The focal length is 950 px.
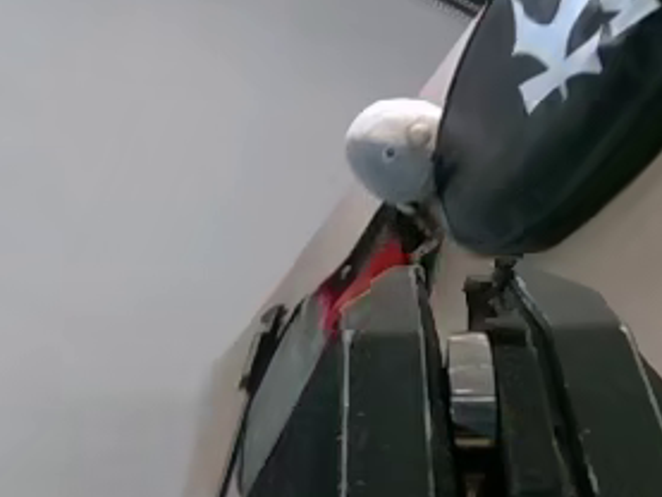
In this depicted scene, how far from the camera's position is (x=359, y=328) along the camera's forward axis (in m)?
0.081

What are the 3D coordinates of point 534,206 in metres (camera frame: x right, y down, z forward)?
(0.094, -0.019, 0.434)

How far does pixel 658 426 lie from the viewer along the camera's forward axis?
69 mm

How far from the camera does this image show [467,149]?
52.0cm

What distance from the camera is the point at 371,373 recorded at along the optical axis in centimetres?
7.4

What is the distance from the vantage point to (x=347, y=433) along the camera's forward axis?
0.069 metres

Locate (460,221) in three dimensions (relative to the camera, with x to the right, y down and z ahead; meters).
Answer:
(0.070, -0.015, 0.505)

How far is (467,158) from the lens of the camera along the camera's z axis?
51.7cm

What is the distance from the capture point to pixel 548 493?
2.59 inches

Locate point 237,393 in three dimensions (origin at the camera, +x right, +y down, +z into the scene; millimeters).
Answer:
(-85, 133, 882)

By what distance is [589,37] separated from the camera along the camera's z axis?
419 mm

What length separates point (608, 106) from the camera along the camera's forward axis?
39.3 centimetres
